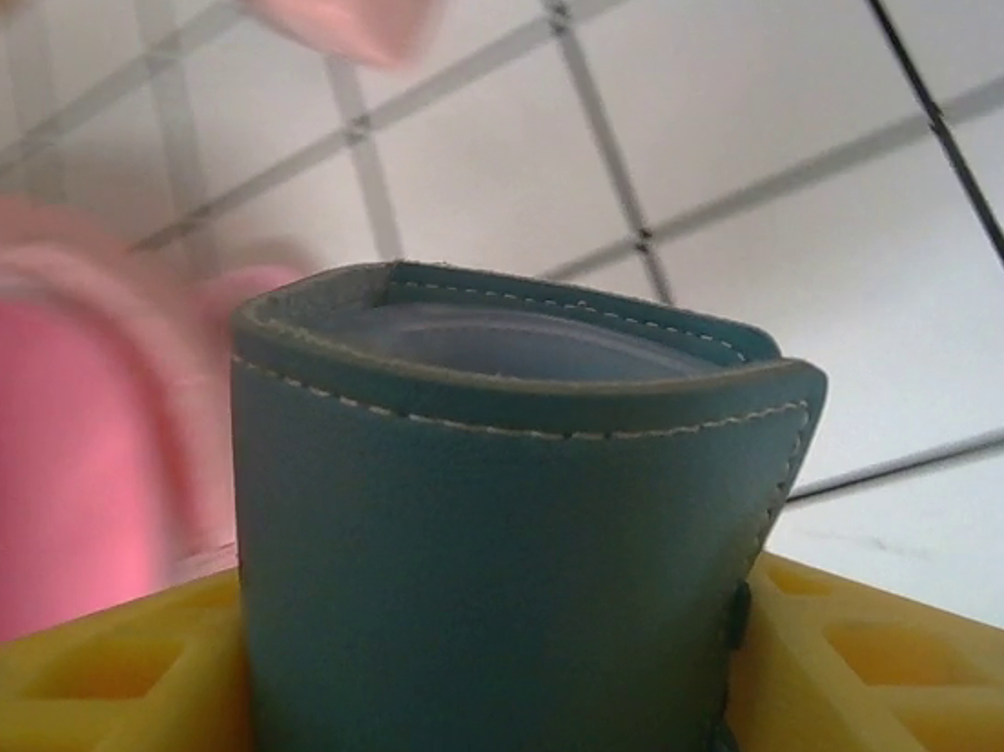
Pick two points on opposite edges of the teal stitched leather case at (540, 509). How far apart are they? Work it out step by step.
Actual size ≈ 5.3 cm
Opposite edges: (237, 509), (780, 509)
Size in the image = 780 - 237 = 543 px
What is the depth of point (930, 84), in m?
0.231
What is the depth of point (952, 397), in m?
0.217
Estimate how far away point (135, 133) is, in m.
0.380
